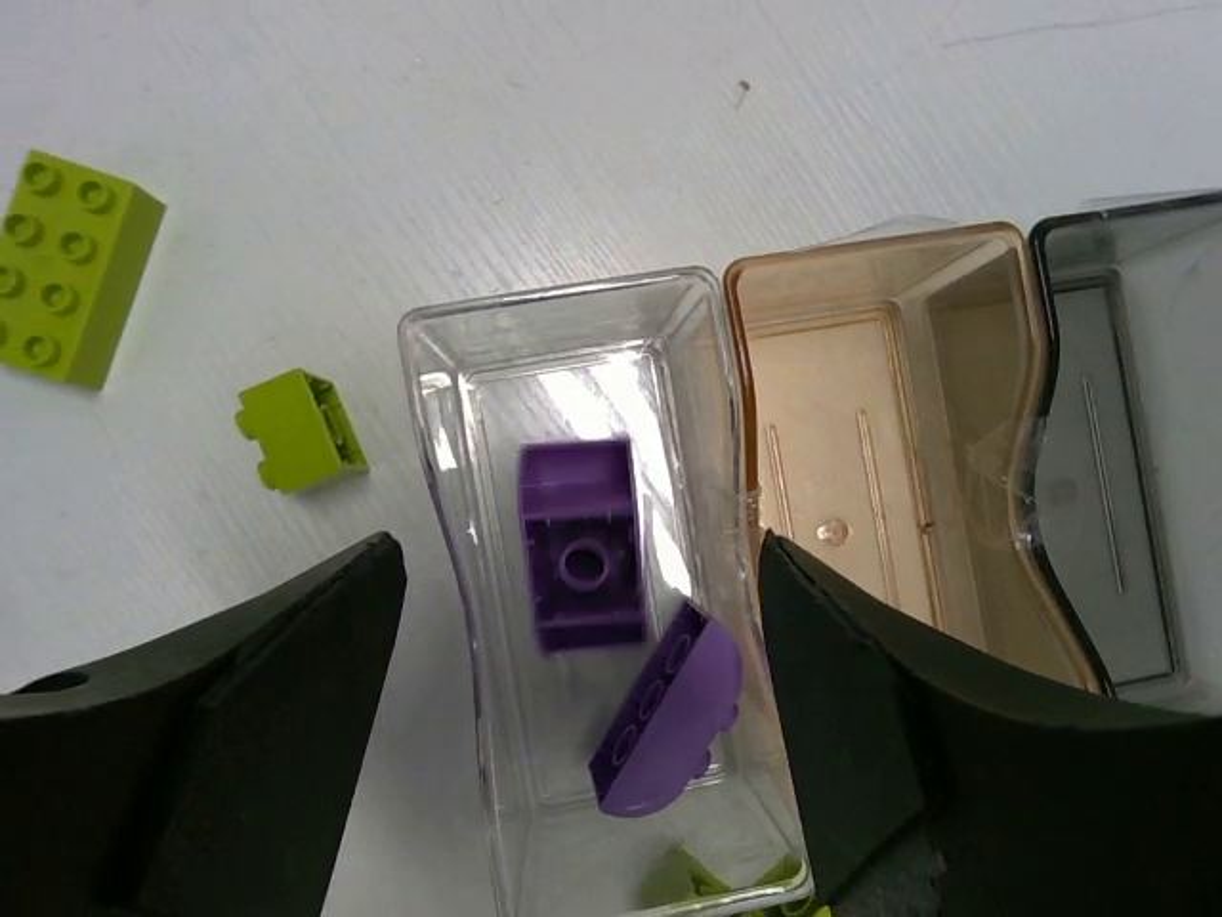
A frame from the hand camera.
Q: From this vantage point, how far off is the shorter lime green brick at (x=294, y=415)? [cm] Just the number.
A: 21.1
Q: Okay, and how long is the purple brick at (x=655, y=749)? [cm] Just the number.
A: 6.1
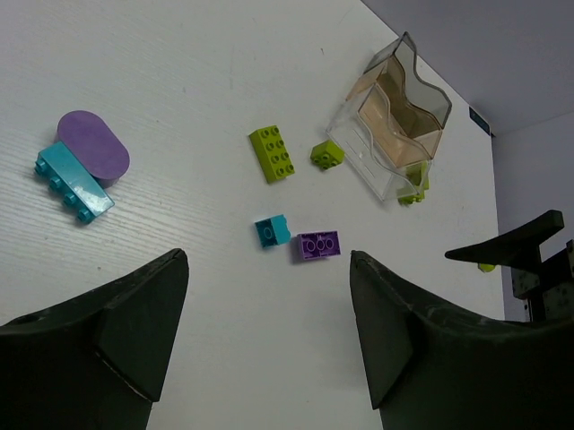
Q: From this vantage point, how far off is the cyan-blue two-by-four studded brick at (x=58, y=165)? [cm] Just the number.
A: 27.0
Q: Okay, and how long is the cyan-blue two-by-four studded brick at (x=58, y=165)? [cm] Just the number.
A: 6.2
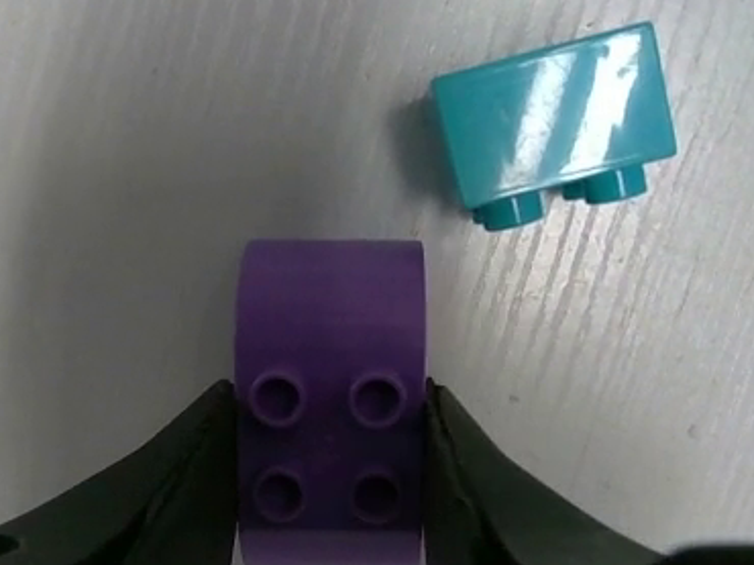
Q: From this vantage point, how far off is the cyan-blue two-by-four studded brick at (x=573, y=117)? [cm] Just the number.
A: 11.1
